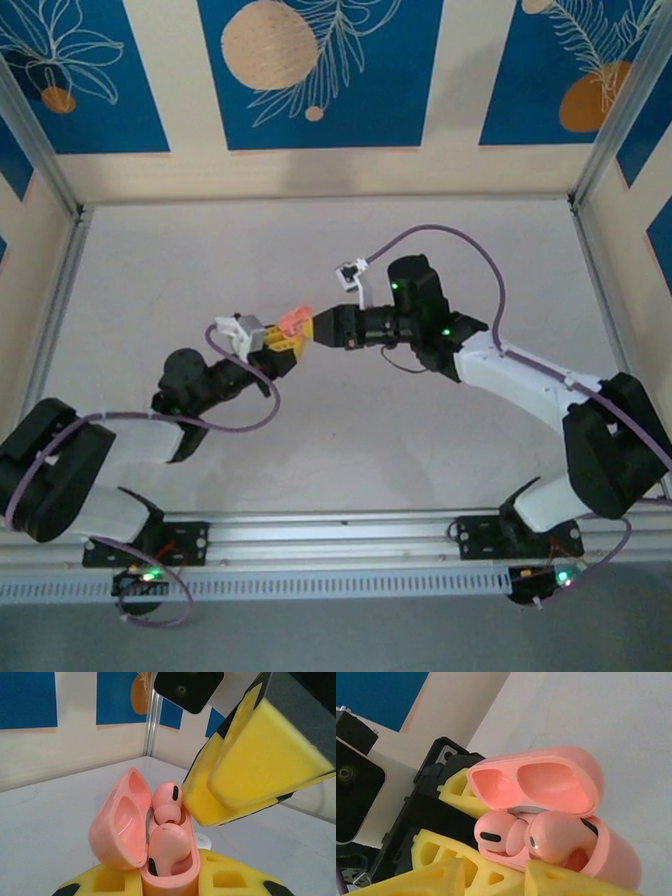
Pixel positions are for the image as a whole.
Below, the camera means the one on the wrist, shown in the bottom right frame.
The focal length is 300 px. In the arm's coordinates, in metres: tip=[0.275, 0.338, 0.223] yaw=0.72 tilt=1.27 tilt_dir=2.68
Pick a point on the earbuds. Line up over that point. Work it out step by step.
Earbuds: pixel (556, 837)
Where the gripper would land: (517, 877)
Error right in the picture: about 0.024 m
Error up in the picture: about 0.004 m
Picture right, in the arm's axes = (cos(yaw), sin(yaw)) = (cos(0.72), sin(0.72)) = (0.752, 0.659)
Picture up, in the arm's axes = (-sin(yaw), cos(yaw)) = (-0.659, 0.752)
Move = error right * picture right + error up * picture up = 0.024 * (0.752, 0.659) + 0.004 * (-0.659, 0.752) = (0.015, 0.019) m
New position = tip + move = (0.275, 0.338) + (0.015, 0.019) = (0.290, 0.357) m
Distance to move = sqrt(0.015^2 + 0.019^2) = 0.024 m
Lined up already (within 0.02 m)? 0.024 >= 0.02, so no
